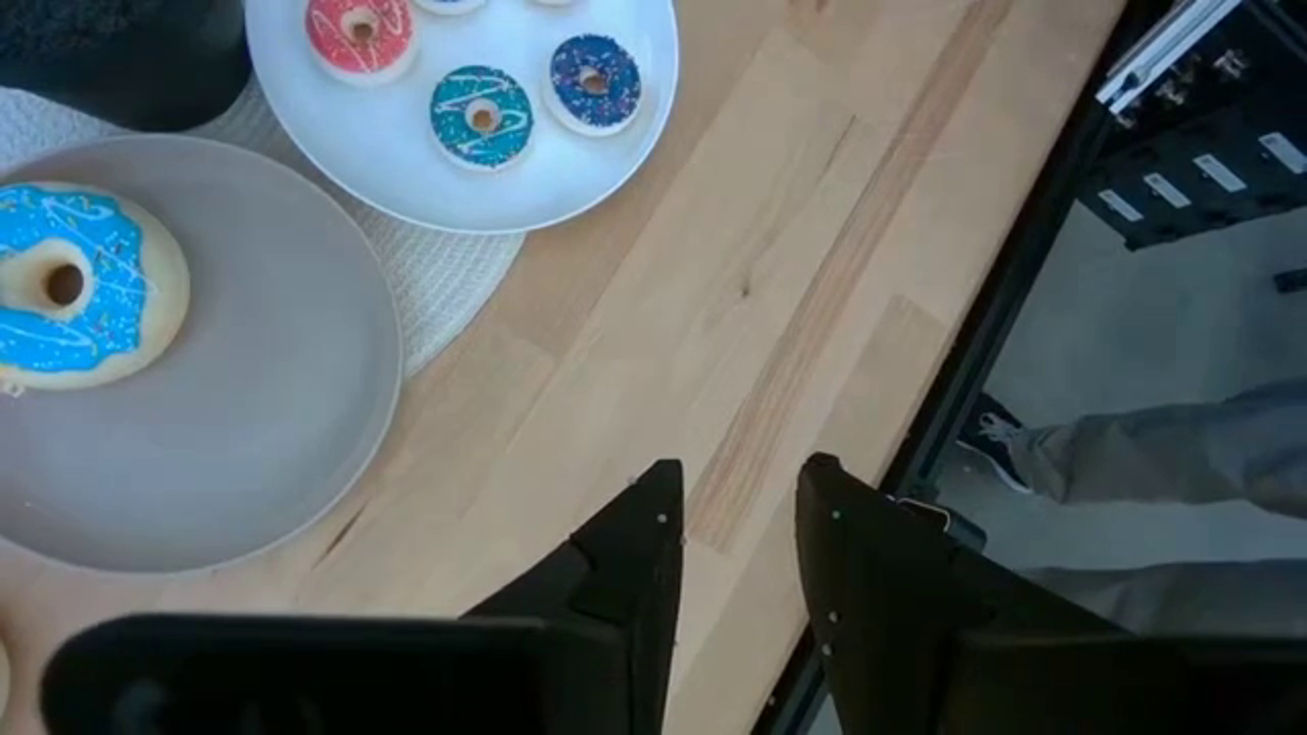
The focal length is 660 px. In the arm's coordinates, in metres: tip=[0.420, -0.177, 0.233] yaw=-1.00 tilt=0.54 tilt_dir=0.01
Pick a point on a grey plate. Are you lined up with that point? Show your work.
Grey plate: pixel (248, 437)
Where the gripper would land: (540, 458)
Offset right in the image ≈ -0.132 m
Offset up in the image ≈ 0.010 m
Image right, in the arm's axes = (cos(yaw), sin(yaw)) = (cos(-1.00), sin(-1.00)) = (0.540, -0.841)
Image up, in the arm's axes = (-sin(yaw), cos(yaw)) = (0.841, 0.540)
Move = offset right × image right + offset up × image up = -0.132 × (0.540, -0.841) + 0.010 × (0.841, 0.540) = (-0.063, 0.116) m
Goal = tip + move = (0.420, -0.177) + (-0.063, 0.116) = (0.357, -0.061) m
Distance to move = √((-0.063)² + 0.116²) = 0.132 m
Lined up (within 0.02 m)? 0.132 ≥ 0.02, so no
